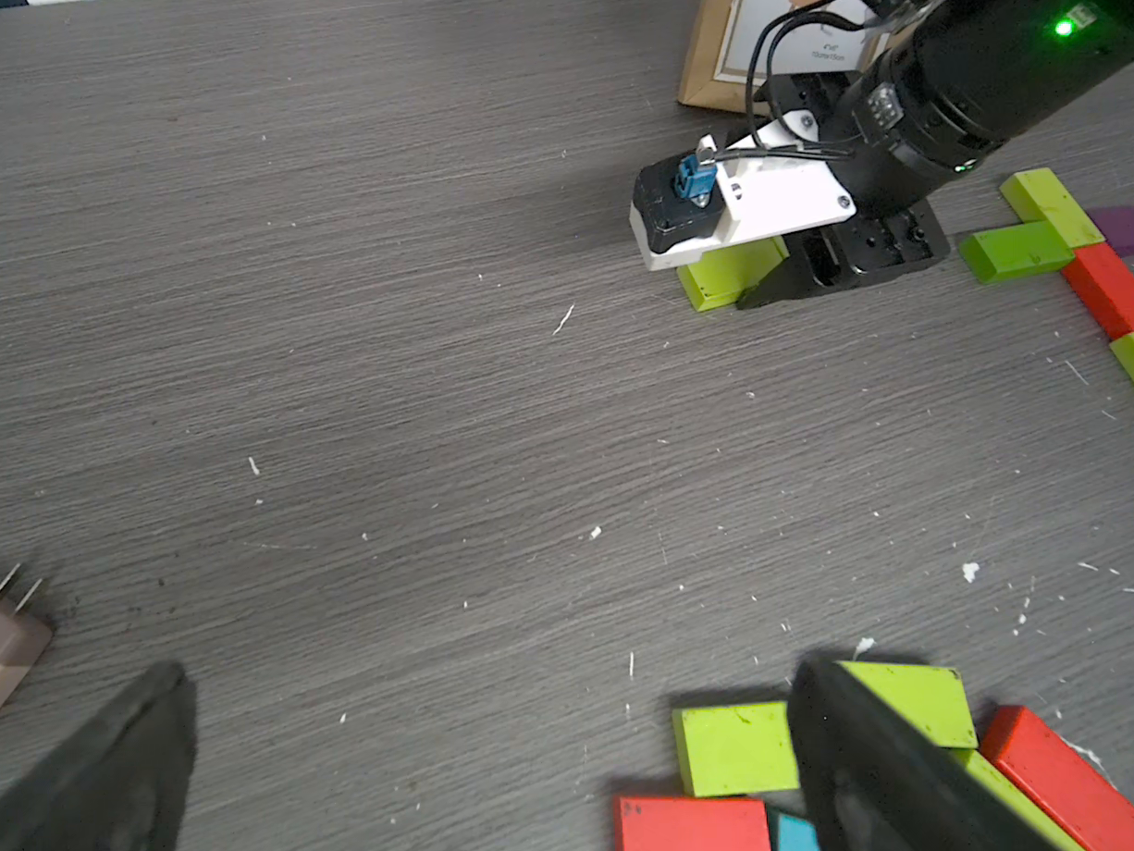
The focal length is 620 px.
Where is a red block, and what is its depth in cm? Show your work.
Pixel: (696, 847)
Endpoints: (617, 846), (770, 848)
Apparent span = √((770 − 617)² + (848 − 846)²) = 153 px
Physical span ≈ 6.0 cm
Depth = focal length × physical span ÷ apparent span = 620 × 6.0 ÷ 153 = 24.3 cm
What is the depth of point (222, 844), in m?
0.246
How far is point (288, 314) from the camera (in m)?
0.355
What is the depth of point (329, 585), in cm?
29.1
